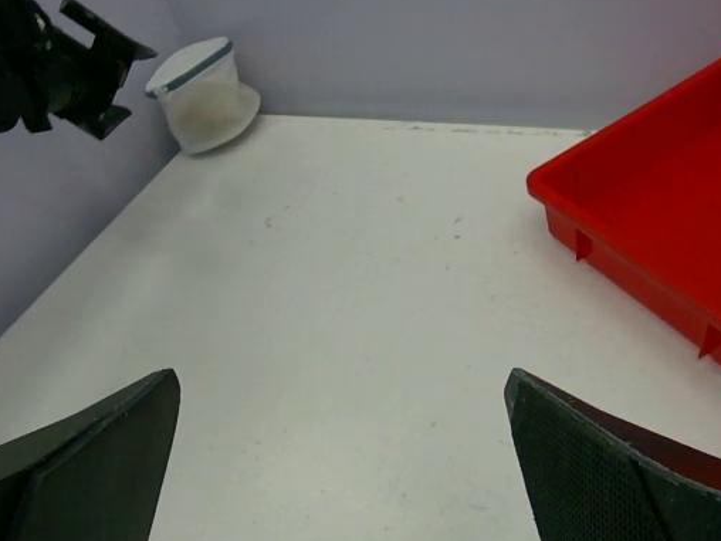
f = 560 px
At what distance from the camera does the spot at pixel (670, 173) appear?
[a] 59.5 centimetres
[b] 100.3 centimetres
a
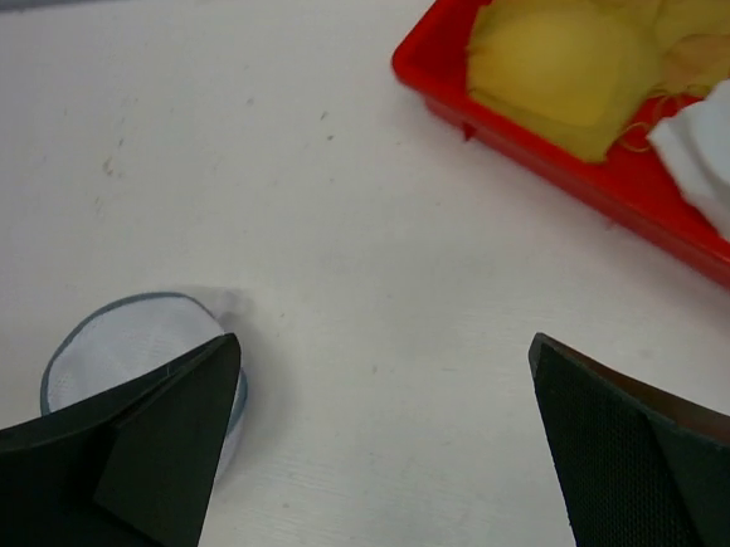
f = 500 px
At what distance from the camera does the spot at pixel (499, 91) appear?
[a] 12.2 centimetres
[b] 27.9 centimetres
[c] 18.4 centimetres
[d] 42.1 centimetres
d
